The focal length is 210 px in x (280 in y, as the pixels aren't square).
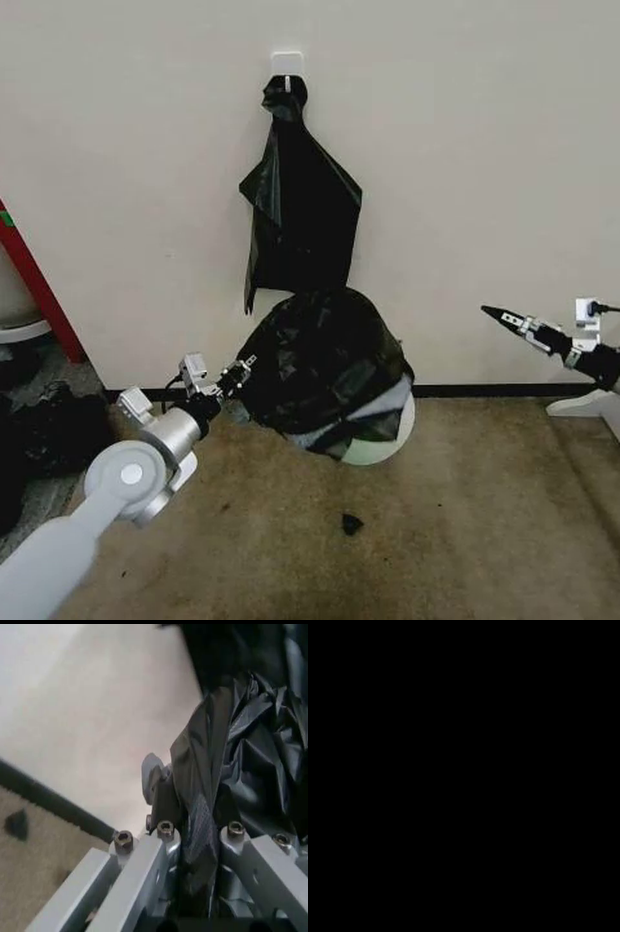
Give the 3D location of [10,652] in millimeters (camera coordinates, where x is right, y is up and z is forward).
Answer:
(-175, 116, 269)

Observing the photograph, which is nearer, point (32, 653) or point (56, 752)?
point (32, 653)

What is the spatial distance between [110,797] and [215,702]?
395 millimetres

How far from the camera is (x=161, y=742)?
381 millimetres

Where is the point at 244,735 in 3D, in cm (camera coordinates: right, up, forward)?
(5.9, 2.1, 13.1)

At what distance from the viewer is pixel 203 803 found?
98 millimetres

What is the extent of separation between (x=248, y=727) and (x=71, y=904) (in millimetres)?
121

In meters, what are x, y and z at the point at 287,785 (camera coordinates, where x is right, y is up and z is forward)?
(0.091, -0.004, 0.134)

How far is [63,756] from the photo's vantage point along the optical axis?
1.280 feet

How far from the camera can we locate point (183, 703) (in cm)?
32.6

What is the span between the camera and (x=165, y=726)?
35.7 centimetres

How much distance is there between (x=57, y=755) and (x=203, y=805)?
0.355m

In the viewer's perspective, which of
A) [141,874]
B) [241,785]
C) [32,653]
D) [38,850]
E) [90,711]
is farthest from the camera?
[38,850]

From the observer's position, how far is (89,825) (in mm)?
556

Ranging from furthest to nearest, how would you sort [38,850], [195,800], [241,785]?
1. [38,850]
2. [241,785]
3. [195,800]

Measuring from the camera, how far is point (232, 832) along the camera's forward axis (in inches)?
3.47

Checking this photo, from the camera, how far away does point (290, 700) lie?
5.42 inches

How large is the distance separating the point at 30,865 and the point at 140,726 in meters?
0.311

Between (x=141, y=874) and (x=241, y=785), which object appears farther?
(x=241, y=785)

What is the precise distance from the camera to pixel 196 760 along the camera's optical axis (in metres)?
0.109

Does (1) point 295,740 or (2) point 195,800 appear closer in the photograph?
(2) point 195,800

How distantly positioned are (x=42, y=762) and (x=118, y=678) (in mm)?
205

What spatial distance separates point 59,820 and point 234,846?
19.60 inches
